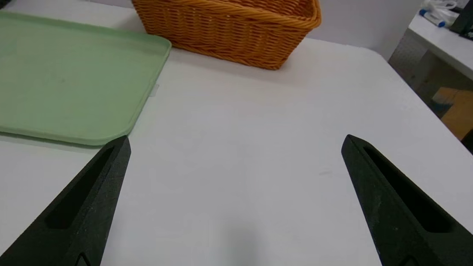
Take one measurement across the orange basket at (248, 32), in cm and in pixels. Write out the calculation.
Actual span ≈ 23.1 cm
Edges: (154, 34), (306, 34)
Apparent span = 306 - 154 = 152 px
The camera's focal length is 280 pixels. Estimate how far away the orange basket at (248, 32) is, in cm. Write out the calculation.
Distance from the camera = focal length × actual span / apparent span = 280 × 23.1 / 152 = 42.6 cm
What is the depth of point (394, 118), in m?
0.377
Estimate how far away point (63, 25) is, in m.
0.440
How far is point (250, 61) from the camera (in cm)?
42.9
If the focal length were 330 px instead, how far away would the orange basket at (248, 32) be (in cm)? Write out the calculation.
Distance from the camera = focal length × actual span / apparent span = 330 × 23.1 / 152 = 50.2 cm
